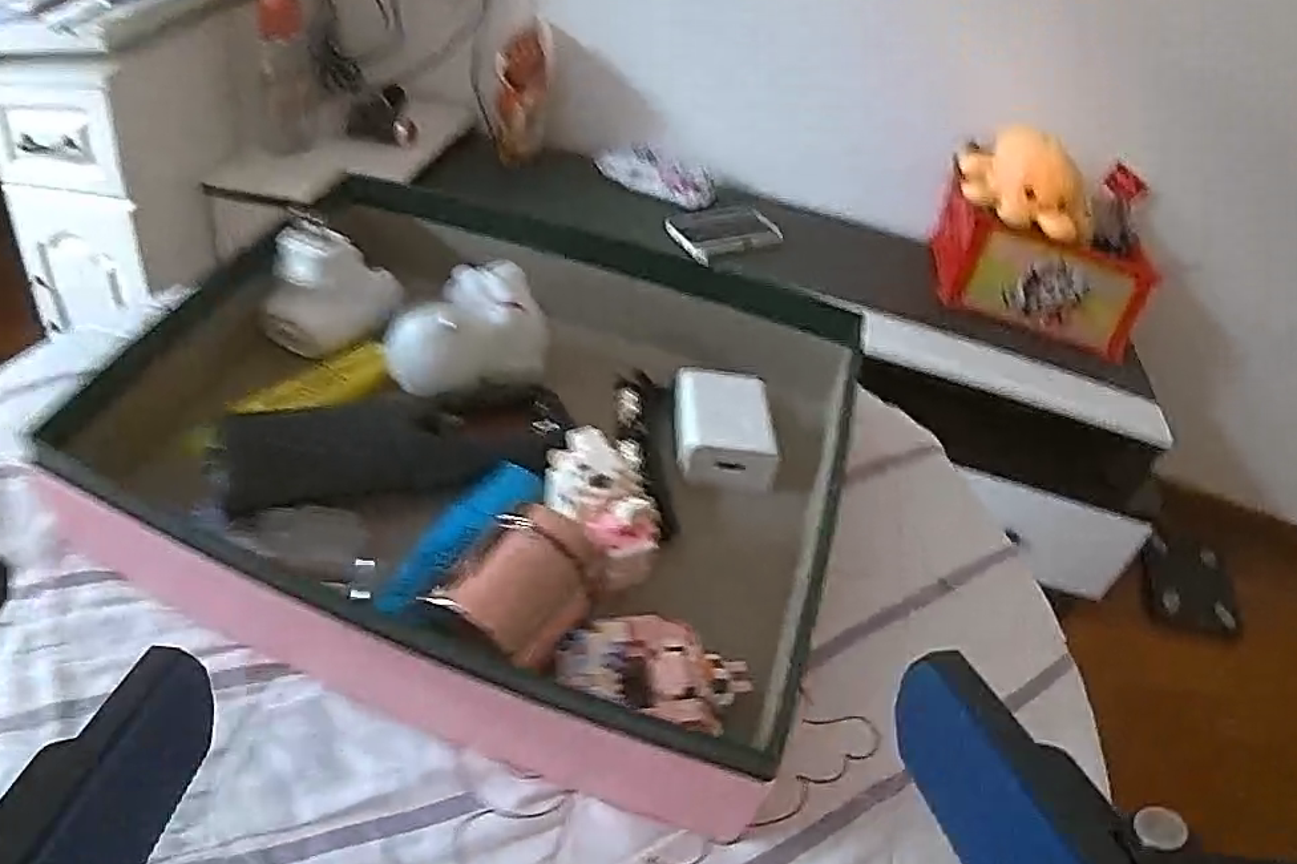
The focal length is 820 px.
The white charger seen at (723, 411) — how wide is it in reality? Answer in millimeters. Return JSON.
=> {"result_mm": 43}
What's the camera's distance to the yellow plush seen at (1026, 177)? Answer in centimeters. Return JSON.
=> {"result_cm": 95.1}
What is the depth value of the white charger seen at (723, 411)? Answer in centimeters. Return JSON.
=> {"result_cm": 35.0}
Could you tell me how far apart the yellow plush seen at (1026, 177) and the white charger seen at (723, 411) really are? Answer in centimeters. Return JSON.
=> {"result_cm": 89.9}
